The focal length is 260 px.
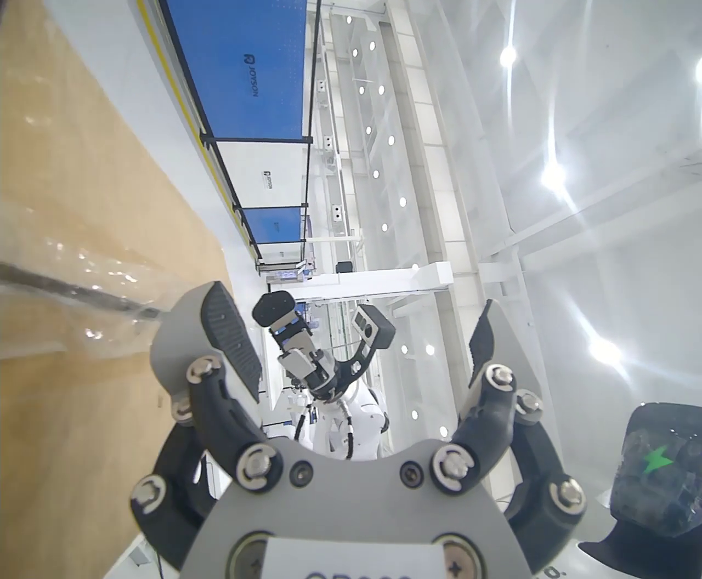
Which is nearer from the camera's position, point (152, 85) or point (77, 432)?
point (77, 432)

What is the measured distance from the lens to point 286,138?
116.81 inches

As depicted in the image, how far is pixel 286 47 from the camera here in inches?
79.34

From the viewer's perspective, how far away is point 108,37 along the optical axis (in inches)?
46.41

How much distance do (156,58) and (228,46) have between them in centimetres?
54.0

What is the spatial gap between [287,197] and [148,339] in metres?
4.299

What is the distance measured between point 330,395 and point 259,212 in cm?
459.5

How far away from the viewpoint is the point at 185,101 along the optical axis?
89.23 inches

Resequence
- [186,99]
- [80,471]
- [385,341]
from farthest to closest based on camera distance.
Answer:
[186,99] > [385,341] > [80,471]

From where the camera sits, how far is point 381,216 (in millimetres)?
7402

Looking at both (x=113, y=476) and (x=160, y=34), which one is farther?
(x=160, y=34)

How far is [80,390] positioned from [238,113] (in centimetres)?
322.6

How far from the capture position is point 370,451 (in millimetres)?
403

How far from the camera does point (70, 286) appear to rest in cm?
10.4

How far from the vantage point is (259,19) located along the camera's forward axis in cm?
177.4

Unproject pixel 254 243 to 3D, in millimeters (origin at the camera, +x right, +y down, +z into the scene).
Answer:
(-2185, -983, 5488)

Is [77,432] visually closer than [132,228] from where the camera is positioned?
Yes

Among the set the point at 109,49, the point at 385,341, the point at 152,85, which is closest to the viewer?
the point at 385,341

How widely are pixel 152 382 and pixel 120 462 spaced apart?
0.047m

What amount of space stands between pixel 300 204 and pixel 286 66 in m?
2.267

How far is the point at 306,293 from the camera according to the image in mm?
6395

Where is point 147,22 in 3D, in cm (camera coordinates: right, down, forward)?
(-141.8, -179.5, 155.9)

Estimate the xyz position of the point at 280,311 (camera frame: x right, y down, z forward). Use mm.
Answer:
(-107, 31, 362)
